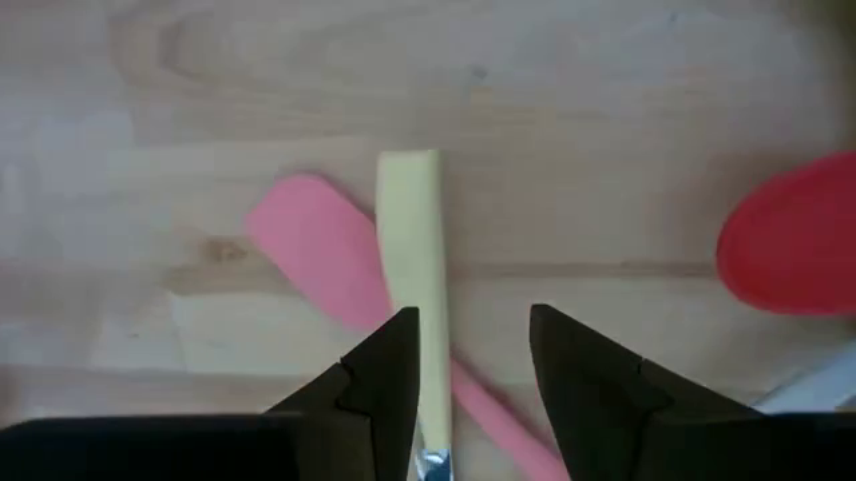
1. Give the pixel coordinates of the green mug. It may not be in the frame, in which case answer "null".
null
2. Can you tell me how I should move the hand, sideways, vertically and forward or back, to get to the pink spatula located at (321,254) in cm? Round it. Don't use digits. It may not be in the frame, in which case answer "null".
five centimetres left / zero centimetres up / four centimetres forward
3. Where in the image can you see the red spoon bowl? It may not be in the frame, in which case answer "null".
(789,234)
